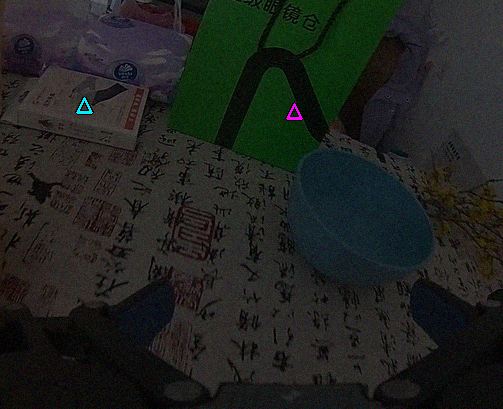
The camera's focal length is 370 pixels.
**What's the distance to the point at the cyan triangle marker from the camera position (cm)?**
35.1

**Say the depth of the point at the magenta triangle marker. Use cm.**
39.4

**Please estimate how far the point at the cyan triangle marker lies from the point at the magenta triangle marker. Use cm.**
22.7

